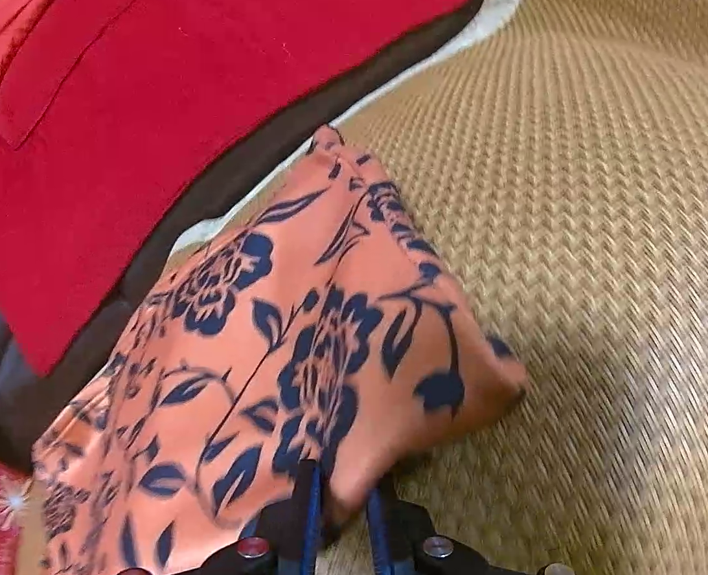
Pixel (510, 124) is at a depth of 0.206 m.
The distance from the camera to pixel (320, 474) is 0.104 m.
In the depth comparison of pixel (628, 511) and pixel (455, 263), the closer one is pixel (628, 511).
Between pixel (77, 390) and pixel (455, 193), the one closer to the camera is pixel (455, 193).
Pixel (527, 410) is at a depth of 0.117 m.
